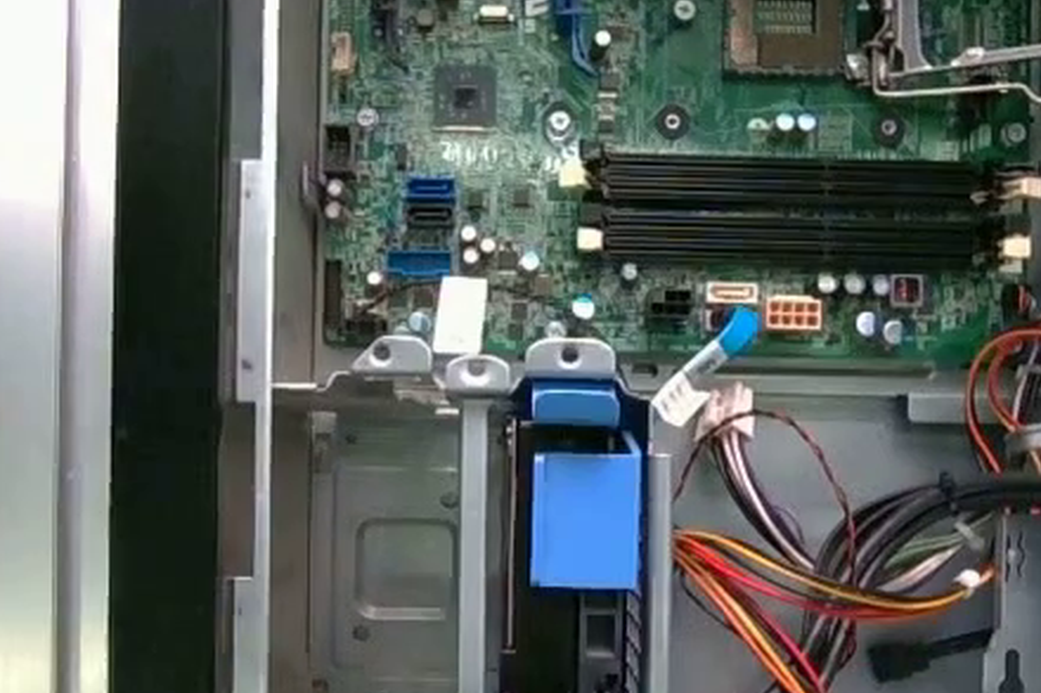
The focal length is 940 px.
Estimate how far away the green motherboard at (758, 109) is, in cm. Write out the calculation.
Actual span ≈ 24.1 cm
Endpoints: (328, 105), (1028, 113)
Apparent span = sqrt((1028 - 328)^2 + (113 - 105)^2) = 700 px
Depth = focal length * actual span / apparent span = 940 * 24.1 / 700 = 32.4 cm
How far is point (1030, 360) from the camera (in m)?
0.309
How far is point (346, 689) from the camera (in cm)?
33.3
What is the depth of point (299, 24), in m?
0.287
